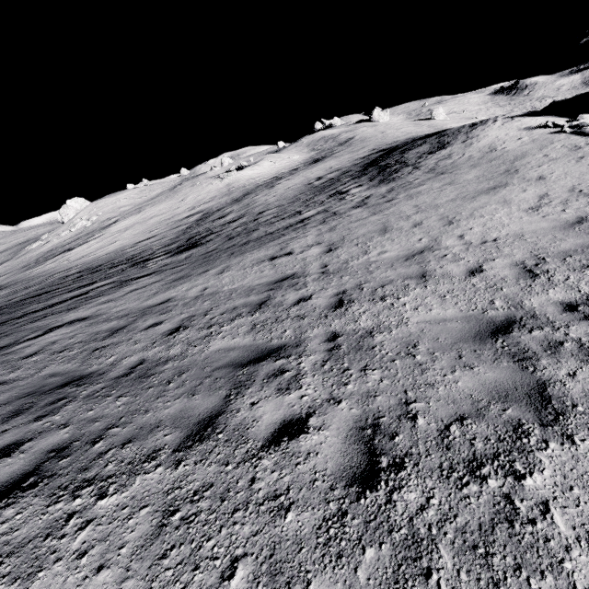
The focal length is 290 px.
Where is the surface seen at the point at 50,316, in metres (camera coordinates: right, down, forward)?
(-9.41, 0.83, 11.34)

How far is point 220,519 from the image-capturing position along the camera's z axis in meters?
2.75

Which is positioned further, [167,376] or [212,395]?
[167,376]

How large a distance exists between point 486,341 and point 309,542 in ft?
12.7

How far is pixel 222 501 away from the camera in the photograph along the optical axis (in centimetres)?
291

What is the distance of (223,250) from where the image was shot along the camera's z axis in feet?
48.9

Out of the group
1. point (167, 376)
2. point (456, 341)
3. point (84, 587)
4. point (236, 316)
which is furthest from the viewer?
point (236, 316)

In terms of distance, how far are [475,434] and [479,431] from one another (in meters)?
0.07

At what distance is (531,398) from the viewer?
3455mm

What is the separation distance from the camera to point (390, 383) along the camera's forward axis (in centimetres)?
414

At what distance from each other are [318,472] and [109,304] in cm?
1077

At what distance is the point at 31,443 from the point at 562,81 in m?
114

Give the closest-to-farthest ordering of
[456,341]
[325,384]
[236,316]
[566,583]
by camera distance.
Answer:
[566,583], [325,384], [456,341], [236,316]

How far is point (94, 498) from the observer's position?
3123 millimetres

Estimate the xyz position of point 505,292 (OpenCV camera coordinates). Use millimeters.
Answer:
(4255, -46, 5934)

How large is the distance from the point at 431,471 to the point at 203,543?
2.19 m

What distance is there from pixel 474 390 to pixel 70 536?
15.2 ft

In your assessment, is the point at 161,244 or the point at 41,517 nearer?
the point at 41,517

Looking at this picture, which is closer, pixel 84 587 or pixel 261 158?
pixel 84 587

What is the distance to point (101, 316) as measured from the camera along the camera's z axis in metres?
9.86

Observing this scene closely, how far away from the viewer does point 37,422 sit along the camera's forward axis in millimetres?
4742

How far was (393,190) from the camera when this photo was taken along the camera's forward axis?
15.4 m

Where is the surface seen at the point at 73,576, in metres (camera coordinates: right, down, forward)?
(-1.86, 2.36, 2.47)
